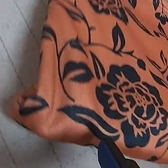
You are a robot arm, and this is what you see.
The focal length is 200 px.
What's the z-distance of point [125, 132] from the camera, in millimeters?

139 millimeters

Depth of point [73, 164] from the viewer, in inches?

6.1 inches

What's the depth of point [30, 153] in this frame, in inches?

5.6 inches

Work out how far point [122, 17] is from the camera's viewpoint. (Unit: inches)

8.1 inches

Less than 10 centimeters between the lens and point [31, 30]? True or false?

false

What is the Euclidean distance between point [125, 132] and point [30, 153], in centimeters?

7.4 centimeters

